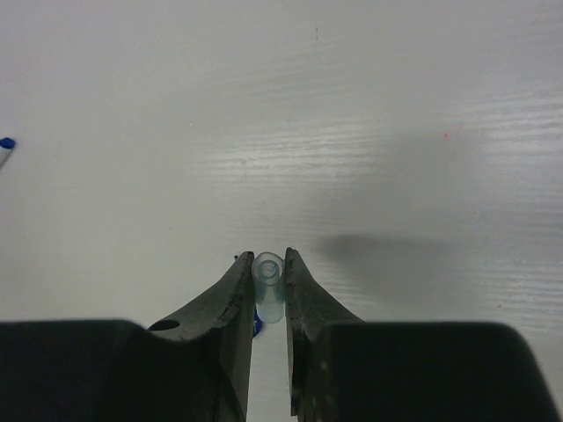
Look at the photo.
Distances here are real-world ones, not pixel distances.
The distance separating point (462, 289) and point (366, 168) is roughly 7cm.
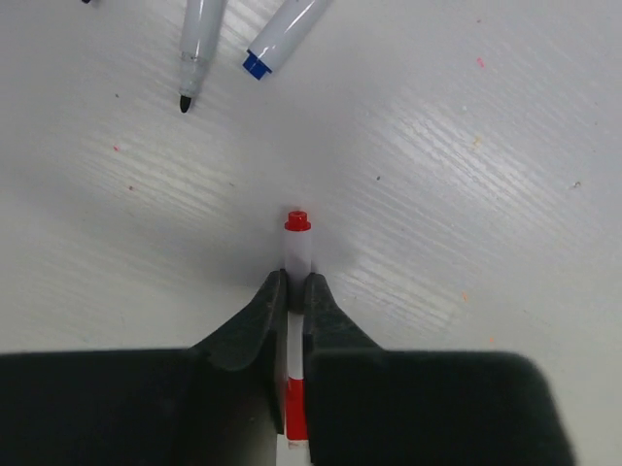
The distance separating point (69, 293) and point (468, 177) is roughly 16cm.
